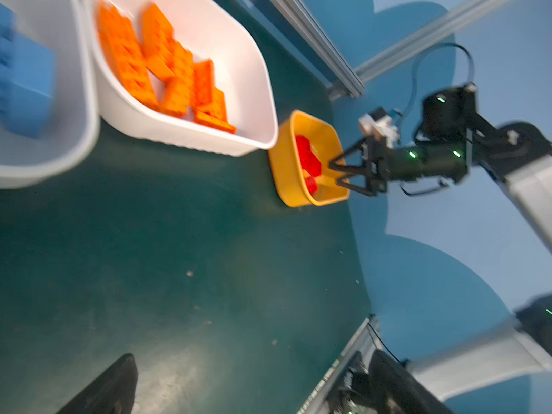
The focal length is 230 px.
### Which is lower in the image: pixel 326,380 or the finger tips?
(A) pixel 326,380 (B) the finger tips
A

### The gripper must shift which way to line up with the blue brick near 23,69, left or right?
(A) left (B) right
A

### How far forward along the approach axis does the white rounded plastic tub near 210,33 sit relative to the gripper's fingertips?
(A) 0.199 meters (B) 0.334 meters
B

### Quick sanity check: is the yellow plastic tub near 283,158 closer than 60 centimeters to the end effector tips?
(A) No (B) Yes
B

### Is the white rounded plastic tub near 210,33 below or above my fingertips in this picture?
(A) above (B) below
A

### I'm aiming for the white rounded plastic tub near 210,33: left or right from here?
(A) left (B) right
A

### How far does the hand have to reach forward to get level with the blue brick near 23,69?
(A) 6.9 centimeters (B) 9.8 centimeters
B

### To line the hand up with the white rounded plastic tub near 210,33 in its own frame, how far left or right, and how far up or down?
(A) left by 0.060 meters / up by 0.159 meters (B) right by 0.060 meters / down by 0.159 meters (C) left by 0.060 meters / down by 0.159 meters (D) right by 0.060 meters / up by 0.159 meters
A

